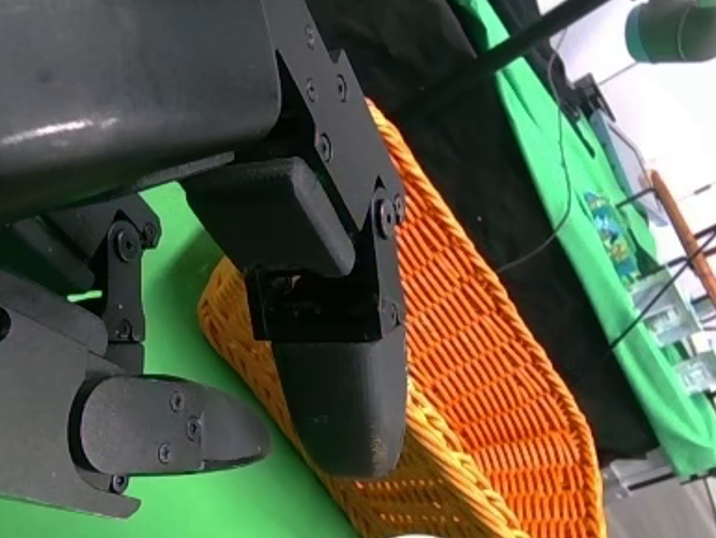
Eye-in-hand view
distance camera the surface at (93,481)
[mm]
Roughly 100mm from the viewpoint.
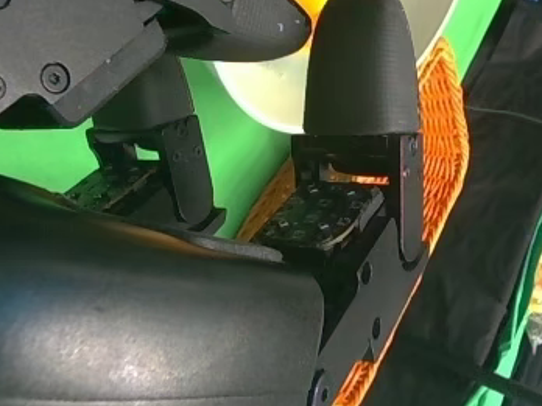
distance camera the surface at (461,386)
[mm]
Roughly 906mm from the viewpoint.
